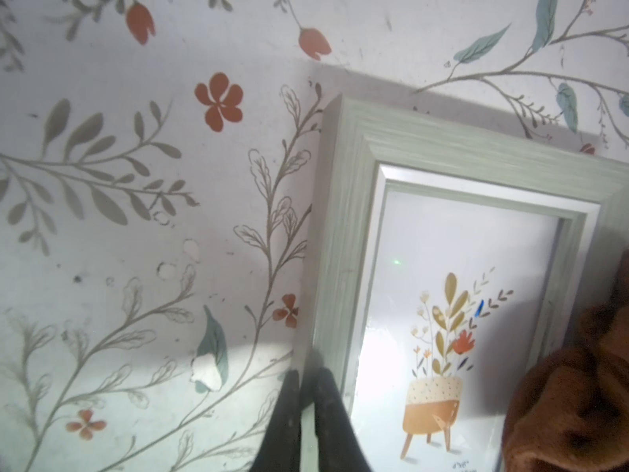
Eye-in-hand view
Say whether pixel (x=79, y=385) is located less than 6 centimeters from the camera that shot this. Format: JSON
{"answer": false}
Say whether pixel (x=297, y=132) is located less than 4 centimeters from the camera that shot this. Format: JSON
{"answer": false}
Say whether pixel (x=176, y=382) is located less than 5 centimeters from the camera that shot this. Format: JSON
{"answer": false}
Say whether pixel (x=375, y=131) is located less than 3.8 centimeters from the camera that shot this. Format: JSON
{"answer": false}
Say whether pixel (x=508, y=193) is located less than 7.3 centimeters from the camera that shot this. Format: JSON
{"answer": false}
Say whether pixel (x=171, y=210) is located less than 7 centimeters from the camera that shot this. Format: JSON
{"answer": false}
